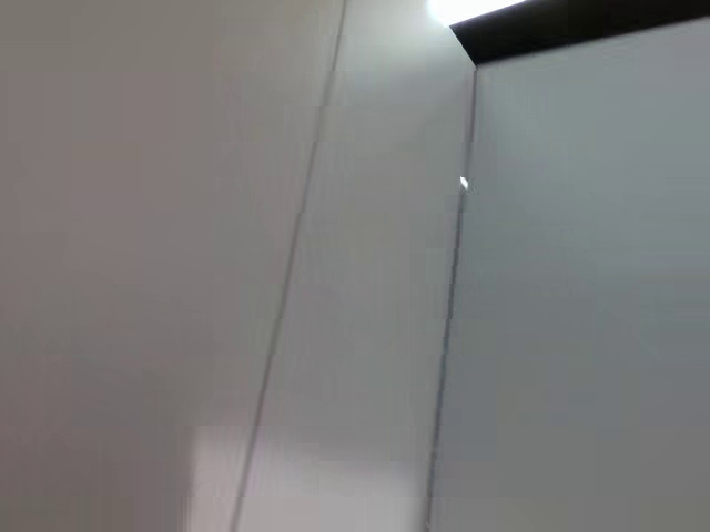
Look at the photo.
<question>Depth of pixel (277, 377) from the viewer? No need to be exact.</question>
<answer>Approx. 23 in.</answer>
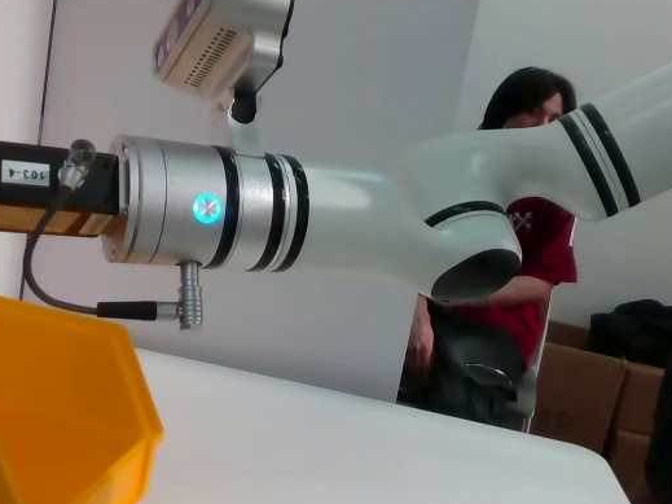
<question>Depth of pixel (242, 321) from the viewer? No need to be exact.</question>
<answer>Approx. 31 in.</answer>
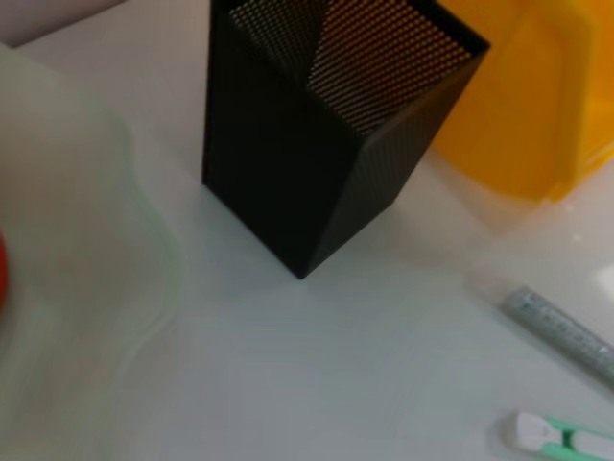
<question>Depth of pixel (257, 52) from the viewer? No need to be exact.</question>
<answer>Approx. 8 in.</answer>
